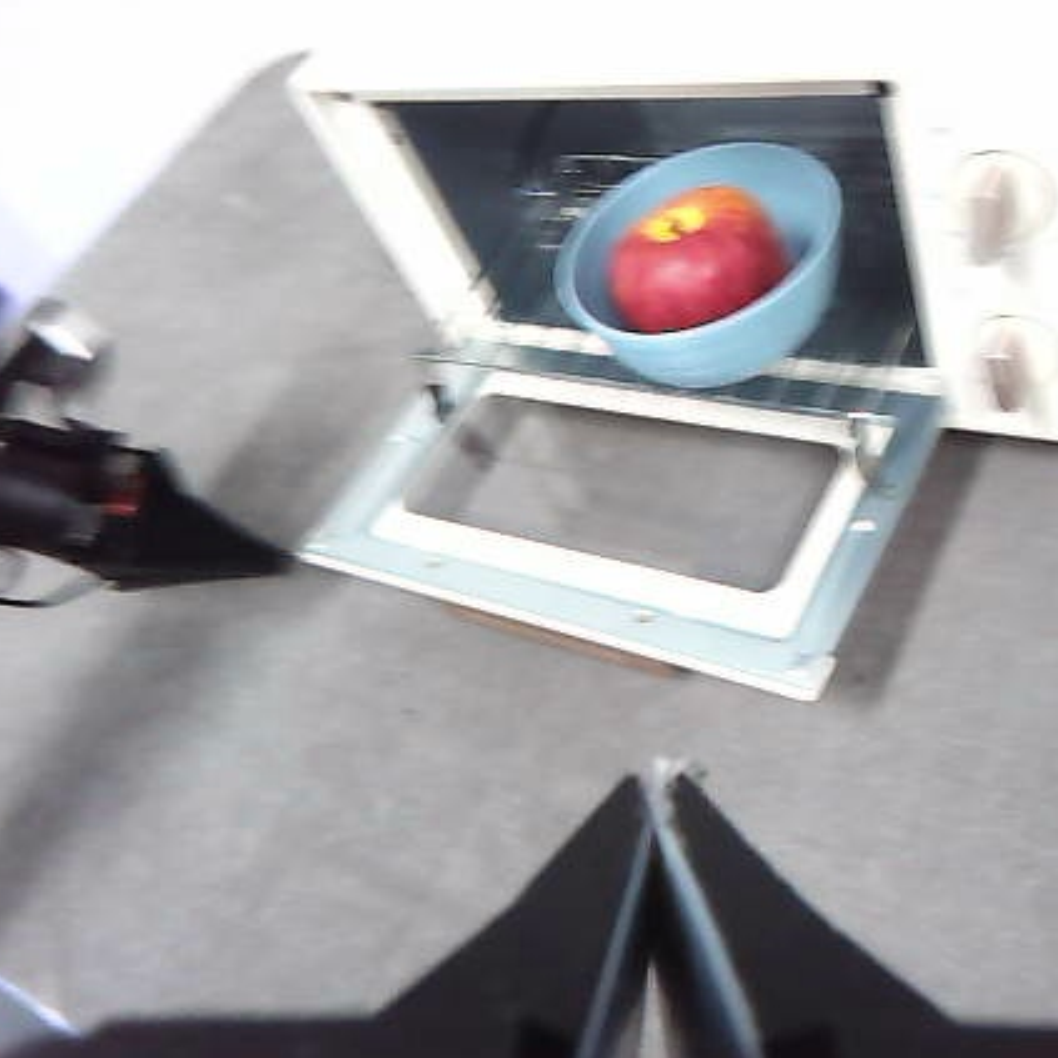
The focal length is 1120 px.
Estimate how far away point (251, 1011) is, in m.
0.479
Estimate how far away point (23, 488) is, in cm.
50.9
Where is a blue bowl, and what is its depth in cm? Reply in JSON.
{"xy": [731, 348], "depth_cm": 44.6}
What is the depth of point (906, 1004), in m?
0.083
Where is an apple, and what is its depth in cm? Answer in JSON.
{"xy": [699, 256], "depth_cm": 44.7}
